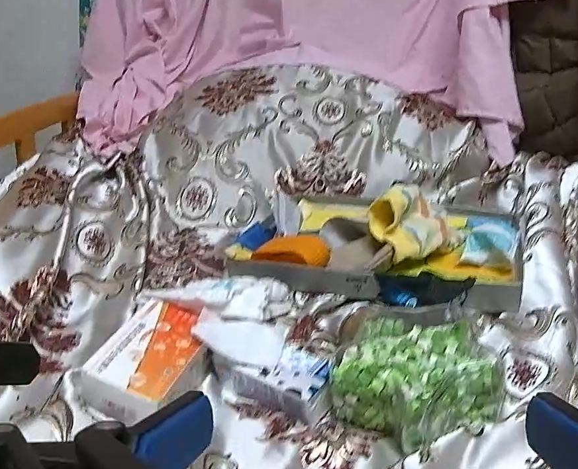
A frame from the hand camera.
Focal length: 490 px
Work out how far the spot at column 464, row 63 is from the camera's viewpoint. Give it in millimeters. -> About 901mm.
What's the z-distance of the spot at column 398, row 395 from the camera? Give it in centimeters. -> About 35.6cm.
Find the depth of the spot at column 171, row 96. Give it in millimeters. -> About 1131mm.
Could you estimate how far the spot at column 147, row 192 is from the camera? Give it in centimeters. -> About 75.6cm.
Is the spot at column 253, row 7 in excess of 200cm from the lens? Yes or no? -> No.
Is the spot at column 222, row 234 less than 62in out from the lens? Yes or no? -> Yes.
